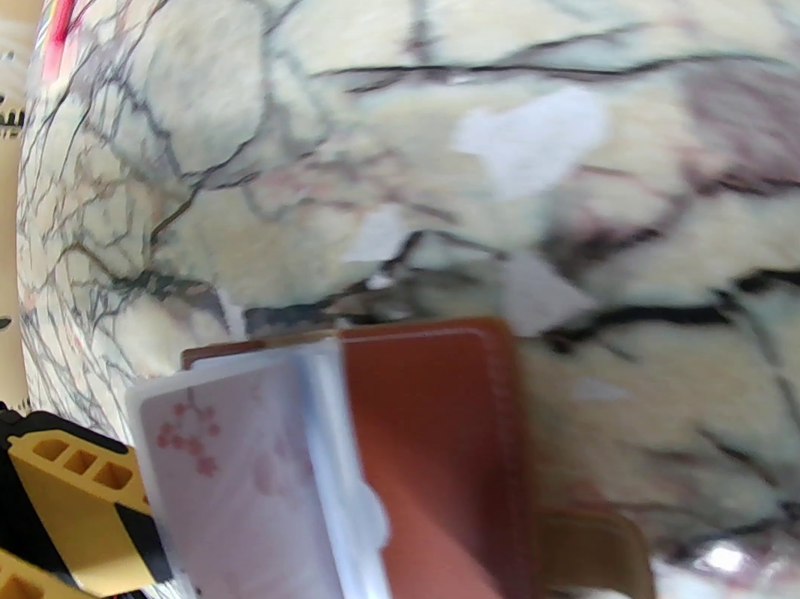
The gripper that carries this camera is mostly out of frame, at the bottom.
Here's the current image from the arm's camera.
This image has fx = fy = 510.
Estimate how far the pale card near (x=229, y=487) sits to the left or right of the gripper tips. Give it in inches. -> left 1.7
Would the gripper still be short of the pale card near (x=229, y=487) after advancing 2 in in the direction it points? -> No
